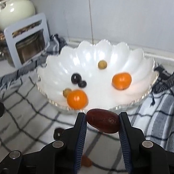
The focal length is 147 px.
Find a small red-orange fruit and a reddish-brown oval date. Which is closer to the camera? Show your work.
Small red-orange fruit: pixel (87, 162), depth ≈ 21.0 cm
Reddish-brown oval date: pixel (104, 120), depth ≈ 11.4 cm
Depths: 11.4 < 21.0
Closer: reddish-brown oval date
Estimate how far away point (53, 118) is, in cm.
30.0
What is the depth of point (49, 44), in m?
0.518
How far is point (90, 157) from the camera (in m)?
0.225
